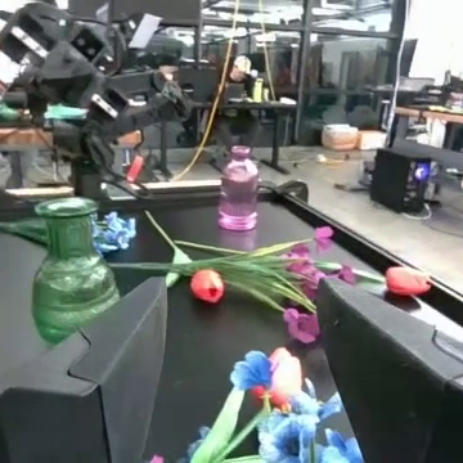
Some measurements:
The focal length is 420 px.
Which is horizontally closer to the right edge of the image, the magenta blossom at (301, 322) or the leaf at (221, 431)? the magenta blossom
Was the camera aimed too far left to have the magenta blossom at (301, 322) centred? yes
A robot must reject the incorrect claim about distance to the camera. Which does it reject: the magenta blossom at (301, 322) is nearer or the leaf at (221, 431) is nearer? the magenta blossom is nearer
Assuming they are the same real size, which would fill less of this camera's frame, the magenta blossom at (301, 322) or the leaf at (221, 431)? the magenta blossom
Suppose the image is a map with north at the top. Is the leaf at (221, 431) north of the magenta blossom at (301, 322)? no
